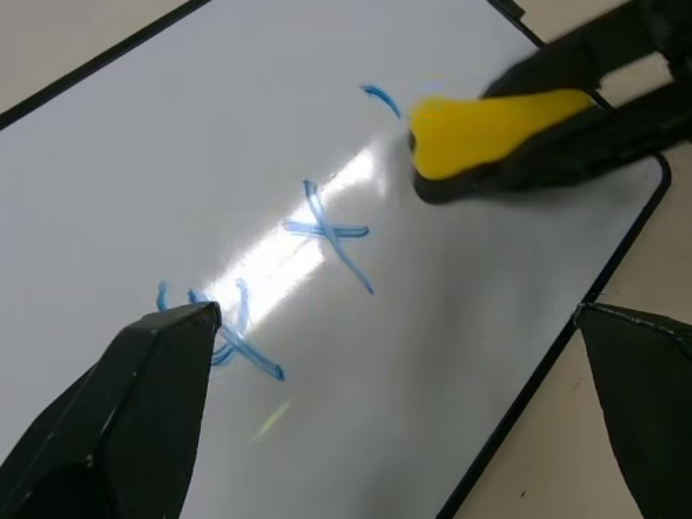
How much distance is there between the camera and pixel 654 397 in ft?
0.258

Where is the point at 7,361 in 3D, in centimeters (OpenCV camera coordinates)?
(-9.7, 2.9, 15.6)

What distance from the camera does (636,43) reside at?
7.31 inches

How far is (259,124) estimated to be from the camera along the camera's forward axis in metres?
0.205

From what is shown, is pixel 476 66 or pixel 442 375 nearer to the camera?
pixel 442 375

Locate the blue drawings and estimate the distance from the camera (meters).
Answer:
[329,231], 0.196 meters

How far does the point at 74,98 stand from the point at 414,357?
149 mm

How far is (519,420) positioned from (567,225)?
84mm

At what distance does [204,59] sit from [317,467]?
0.154m

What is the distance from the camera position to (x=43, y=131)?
18.4 centimetres

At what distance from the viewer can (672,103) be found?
0.154 metres

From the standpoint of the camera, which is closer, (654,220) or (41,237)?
(41,237)

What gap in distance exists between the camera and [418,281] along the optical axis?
197mm

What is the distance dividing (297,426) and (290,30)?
0.156m

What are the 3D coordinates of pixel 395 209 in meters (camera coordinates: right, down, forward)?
(0.019, -0.018, 0.206)

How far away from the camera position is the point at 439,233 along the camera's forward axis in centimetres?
20.6

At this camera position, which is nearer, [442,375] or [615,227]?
[442,375]

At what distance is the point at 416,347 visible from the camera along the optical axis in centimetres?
18.8
